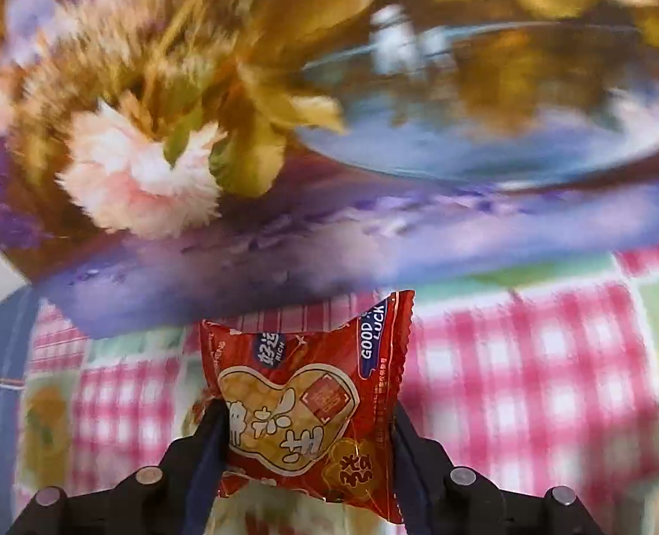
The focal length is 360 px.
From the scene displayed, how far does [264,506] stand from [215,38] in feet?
0.621

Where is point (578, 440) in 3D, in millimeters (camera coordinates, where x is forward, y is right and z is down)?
(105, 103, 65)

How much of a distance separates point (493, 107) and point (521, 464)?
0.131 metres

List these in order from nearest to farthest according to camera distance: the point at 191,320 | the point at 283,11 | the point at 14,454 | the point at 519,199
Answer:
the point at 283,11
the point at 519,199
the point at 191,320
the point at 14,454

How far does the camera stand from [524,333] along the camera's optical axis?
5.35 inches

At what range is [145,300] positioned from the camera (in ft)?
0.625

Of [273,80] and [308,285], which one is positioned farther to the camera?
[308,285]

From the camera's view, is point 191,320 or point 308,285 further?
point 191,320

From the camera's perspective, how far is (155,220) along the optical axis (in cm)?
14.8

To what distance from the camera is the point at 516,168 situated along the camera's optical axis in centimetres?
11.6

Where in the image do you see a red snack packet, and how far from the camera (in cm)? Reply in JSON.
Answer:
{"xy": [313, 398], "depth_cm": 9.4}

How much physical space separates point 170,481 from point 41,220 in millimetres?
166

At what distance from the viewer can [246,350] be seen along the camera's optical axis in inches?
4.19

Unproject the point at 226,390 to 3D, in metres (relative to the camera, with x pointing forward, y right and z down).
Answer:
(0.100, -0.031, 0.037)

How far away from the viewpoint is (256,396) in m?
0.098

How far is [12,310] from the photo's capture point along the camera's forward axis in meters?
0.360

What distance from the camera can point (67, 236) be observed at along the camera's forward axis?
0.156 metres

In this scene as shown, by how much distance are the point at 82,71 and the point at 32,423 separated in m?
0.325
